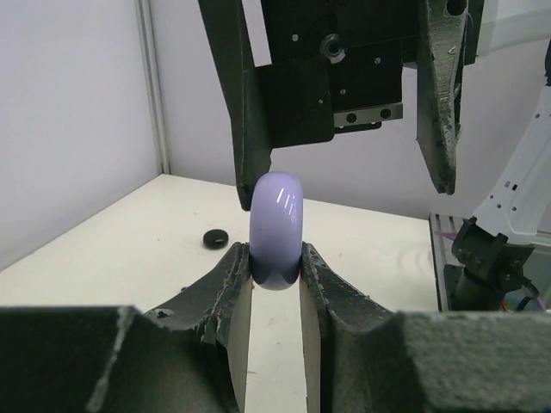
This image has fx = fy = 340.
What's the distance to the point at (294,329) from the camera position (meters)?

0.479 metres

Tell me the distance from the viewpoint to the case near (275,219). Use meters.

0.122 metres

Distance between the point at (232,306) and the case near (275,219) please
Use meters.

0.047 metres

Is the camera more than 0.4 metres away from the small black round disc near (215,237)? True or false?

true

